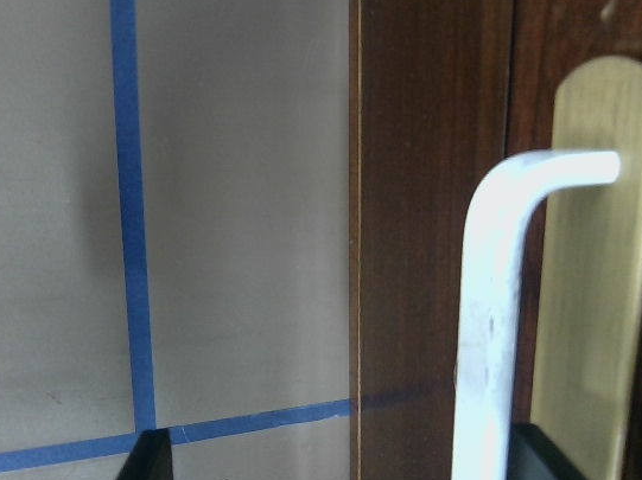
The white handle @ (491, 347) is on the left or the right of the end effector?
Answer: Right
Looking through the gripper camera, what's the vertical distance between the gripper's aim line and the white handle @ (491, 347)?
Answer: 0.036 meters up
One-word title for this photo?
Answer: Handle
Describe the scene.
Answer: A curved white handle stands out on the right, in front of dark brown wood and a pale, rounded yellowish plate. To the left is a plain greyish surface marked with two strips of blue tape that meet near the bottom. Dark gripper tips show at the bottom edge.
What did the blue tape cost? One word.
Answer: Unknown
